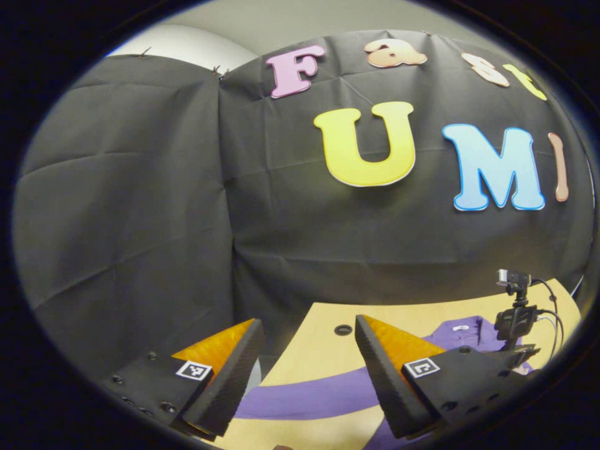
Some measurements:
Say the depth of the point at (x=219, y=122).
31.9 in
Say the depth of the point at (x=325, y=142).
24.9 in
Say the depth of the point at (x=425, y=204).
20.4 in
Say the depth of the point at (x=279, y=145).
28.0 in
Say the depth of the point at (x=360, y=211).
24.3 in
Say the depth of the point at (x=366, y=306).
24.1 in
